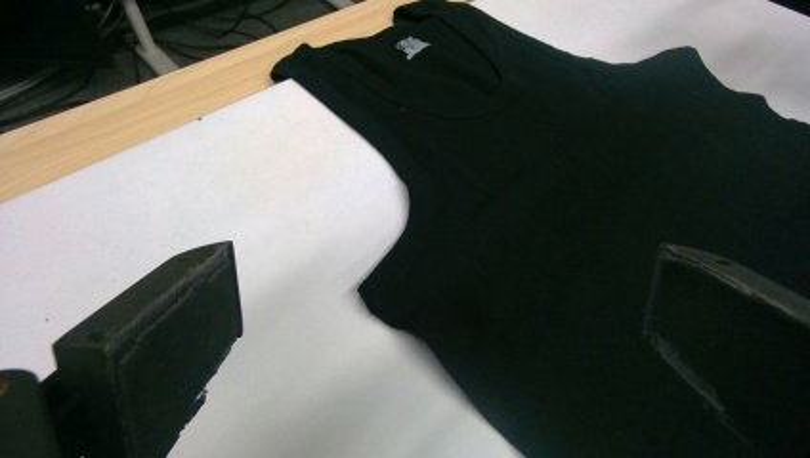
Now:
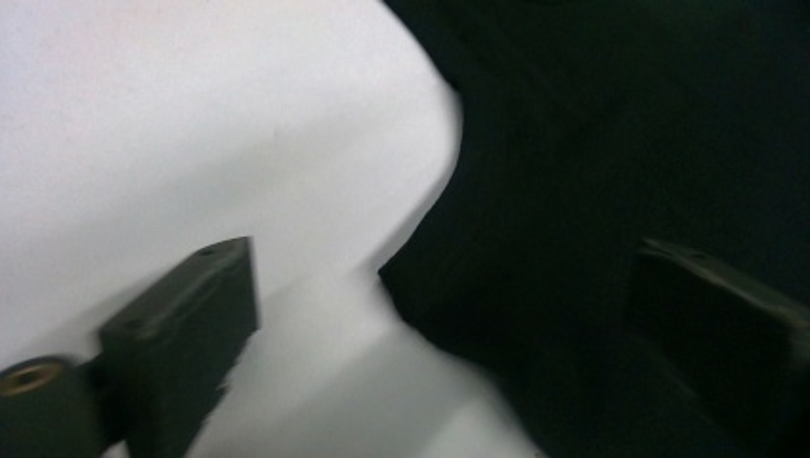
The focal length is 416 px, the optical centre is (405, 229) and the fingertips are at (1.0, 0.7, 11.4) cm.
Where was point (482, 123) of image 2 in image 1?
[420, 204]
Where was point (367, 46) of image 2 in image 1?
[356, 167]
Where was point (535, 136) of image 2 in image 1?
[455, 207]
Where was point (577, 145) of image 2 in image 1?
[484, 209]
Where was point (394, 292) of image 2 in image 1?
[366, 299]
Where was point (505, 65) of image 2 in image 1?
[438, 166]
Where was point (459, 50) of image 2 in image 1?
[409, 161]
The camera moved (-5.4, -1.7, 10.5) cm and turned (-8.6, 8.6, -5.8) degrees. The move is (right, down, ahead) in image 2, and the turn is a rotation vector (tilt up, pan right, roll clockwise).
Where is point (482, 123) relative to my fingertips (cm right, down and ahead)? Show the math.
Same point in image 1: (420, 204)
Lens distortion: small
With the camera's turn undone = (420, 204) rotated by (8.6, -8.6, 5.8) degrees = (363, 138)
Shift in x = 363 - 482 = -119 px
Pixels from centre = 363 - 405 = -42 px
Depth = (focal length * move right - pixels from centre * move ahead) / shift = (416 * (-5.4) - (-42) * 10.5) / (-119) = (-2246.4 - (-441)) / (-119) = -1805.4 / (-119) = 15.2 cm
Right of the camera = (x - centre x) * depth / focal length = (482 - 405) * 15.2 / 416 = 2.8 cm
Down from the camera = (y - centre y) * depth / focal length = (123 - 229) * 15.2 / 416 = -3.9 cm
Offset = (right, down, depth) - fingertips = (2.8, -3.9, 15.2) - (1.0, 0.7, 11.4) = (1.8, -4.6, 3.8) cm
If I closed now, would that point be between the fingertips? no
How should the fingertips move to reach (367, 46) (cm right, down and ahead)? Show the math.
Same point in image 1: (356, 167)
Lens distortion: small
With the camera's turn undone = (356, 167) rotated by (8.6, -8.6, 5.8) degrees = (298, 90)
Shift in x = 298 - 367 = -69 px
Pixels from centre = 298 - 405 = -107 px
Depth = (focal length * move right - pixels from centre * move ahead) / shift = (416 * (-5.4) - (-107) * 10.5) / (-69) = (-2246.4 - (-1123.5)) / (-69) = -1122.9 / (-69) = 16.3 cm
Right of the camera = (x - centre x) * depth / focal length = (367 - 405) * 16.3 / 416 = -1.5 cm
Down from the camera = (y - centre y) * depth / focal length = (46 - 229) * 16.3 / 416 = -7.2 cm
Offset = (right, down, depth) - fingertips = (-1.5, -7.2, 16.3) - (1.0, 0.7, 11.4) = (-2.5, -7.9, 4.9) cm
If I closed now, would that point be between the fingertips? no
